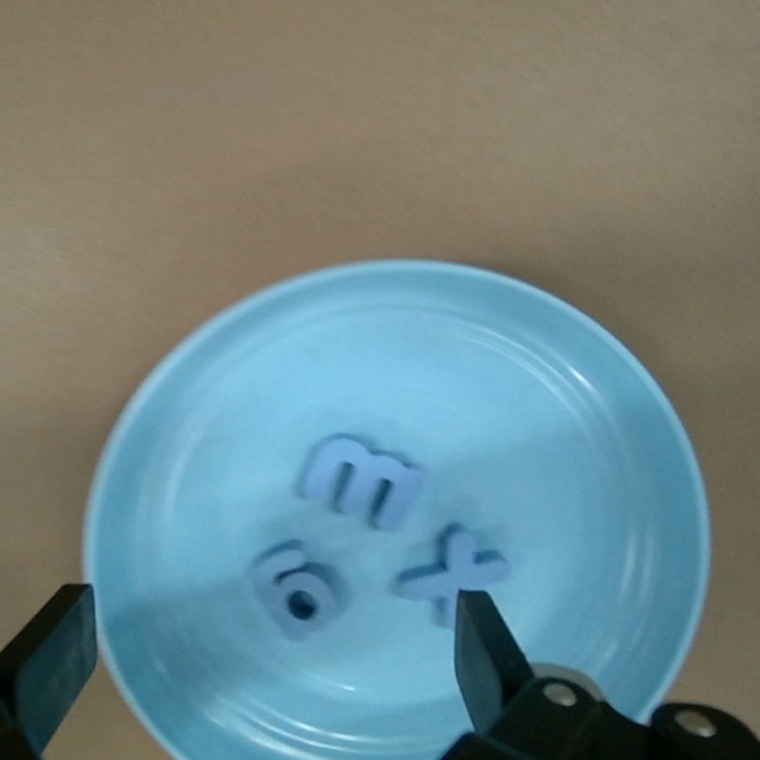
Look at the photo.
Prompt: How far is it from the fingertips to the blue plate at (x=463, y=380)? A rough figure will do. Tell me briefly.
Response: Close to 4 inches.

